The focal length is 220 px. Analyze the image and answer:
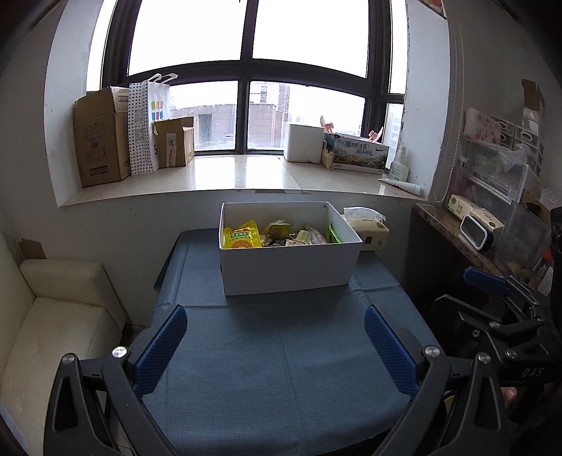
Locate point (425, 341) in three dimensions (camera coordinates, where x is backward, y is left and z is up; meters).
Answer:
(-0.342, -0.315, -0.209)

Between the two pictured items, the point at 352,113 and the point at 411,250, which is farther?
the point at 352,113

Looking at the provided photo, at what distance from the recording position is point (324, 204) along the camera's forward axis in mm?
589

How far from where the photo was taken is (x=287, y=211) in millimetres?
579

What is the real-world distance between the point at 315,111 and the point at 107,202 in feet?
3.51

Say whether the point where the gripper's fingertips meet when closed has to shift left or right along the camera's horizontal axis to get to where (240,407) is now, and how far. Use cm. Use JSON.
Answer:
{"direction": "left", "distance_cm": 5.3}

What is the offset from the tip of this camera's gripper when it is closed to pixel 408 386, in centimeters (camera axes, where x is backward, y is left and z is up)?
(7.1, -5.2, -2.2)

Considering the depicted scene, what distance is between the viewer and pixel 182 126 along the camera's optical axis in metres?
0.71

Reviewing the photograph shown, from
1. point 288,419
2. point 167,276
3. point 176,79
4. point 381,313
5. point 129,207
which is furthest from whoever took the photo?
point 176,79

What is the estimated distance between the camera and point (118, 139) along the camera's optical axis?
581 millimetres

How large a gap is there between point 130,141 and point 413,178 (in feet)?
3.95

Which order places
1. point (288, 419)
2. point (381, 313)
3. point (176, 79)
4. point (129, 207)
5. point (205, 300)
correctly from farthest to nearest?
point (176, 79) → point (129, 207) → point (205, 300) → point (288, 419) → point (381, 313)

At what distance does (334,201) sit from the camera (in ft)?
2.19

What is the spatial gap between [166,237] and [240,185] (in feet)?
0.97

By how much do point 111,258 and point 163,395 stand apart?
627 millimetres

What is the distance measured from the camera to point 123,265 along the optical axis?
665 millimetres

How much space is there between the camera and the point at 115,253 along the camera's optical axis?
2.074 ft

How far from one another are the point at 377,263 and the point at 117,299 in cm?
102.0

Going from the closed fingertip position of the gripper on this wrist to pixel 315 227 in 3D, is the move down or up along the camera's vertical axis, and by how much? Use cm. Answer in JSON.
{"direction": "up", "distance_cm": 8.0}

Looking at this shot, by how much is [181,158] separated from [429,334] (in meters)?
1.02

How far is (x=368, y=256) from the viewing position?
0.59m

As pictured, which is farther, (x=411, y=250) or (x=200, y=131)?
(x=200, y=131)

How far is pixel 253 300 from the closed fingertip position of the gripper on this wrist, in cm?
31.6

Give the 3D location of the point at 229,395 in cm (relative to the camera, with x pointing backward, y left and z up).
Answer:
(-26.2, 7.2, -23.1)

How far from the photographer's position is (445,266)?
99.6 cm

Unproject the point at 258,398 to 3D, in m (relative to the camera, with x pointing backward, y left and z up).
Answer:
(-0.262, 0.028, -0.234)
